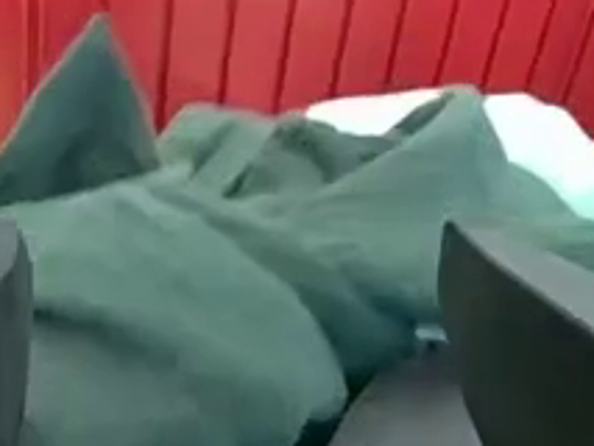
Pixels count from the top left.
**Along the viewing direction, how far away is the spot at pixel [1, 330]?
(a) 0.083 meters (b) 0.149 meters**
a

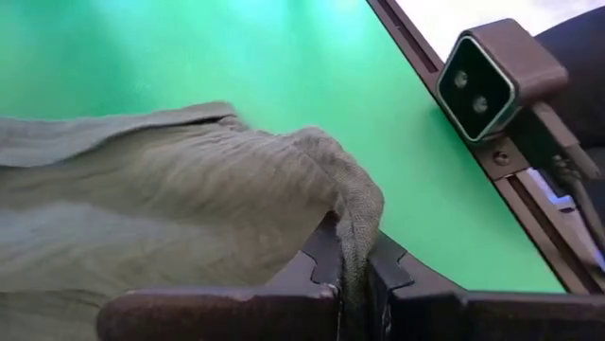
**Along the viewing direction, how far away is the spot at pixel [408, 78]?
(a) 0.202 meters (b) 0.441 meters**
a

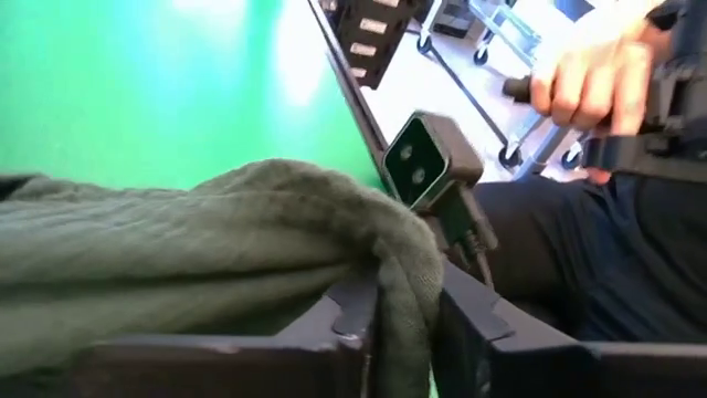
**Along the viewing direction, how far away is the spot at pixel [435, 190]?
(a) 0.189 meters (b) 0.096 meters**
a

